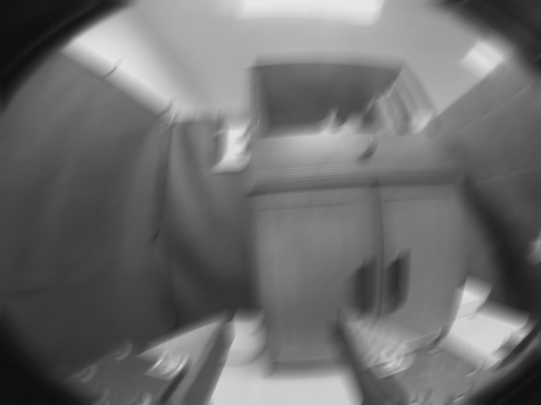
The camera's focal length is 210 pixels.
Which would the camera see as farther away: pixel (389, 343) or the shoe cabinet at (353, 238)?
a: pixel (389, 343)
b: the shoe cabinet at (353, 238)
b

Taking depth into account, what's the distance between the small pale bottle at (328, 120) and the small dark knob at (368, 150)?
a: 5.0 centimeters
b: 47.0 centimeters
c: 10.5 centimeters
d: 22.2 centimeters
b

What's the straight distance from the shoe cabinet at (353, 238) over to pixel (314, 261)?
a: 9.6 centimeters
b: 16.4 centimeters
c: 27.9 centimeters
a

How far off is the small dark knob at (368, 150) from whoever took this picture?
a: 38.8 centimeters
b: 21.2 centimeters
a

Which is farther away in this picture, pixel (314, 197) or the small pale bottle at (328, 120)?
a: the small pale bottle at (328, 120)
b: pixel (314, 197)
a

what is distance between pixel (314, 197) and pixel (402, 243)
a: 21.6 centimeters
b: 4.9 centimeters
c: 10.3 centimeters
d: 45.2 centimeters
a

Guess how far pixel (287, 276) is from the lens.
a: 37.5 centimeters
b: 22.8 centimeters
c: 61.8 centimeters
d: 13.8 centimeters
a

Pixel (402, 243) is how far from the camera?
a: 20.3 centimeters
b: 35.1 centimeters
b

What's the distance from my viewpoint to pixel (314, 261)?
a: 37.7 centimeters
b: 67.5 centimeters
a

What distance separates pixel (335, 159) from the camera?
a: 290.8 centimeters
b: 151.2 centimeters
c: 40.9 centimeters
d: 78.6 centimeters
c

